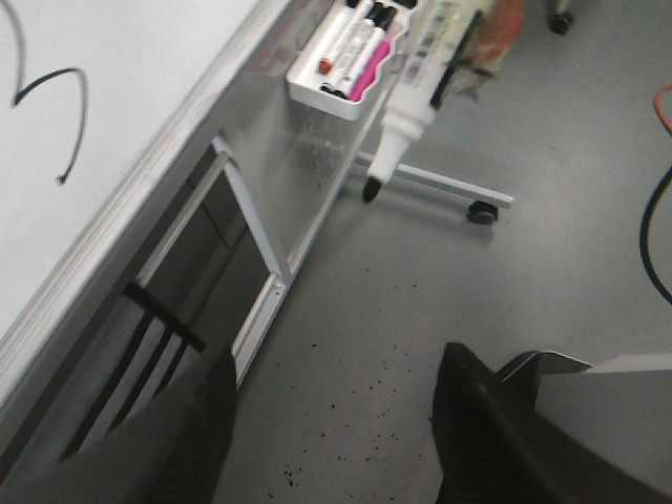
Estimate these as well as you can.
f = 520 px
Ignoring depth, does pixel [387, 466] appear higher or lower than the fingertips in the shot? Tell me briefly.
Pixel [387, 466] is lower in the shot.
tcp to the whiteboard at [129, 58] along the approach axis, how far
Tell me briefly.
About 9.0 inches along the axis.
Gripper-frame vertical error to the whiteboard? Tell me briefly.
Target offset 2.3 inches up.
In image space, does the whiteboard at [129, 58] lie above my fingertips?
Yes.
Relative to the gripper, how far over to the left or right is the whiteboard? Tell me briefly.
For the whiteboard: 4.7 inches to the left.
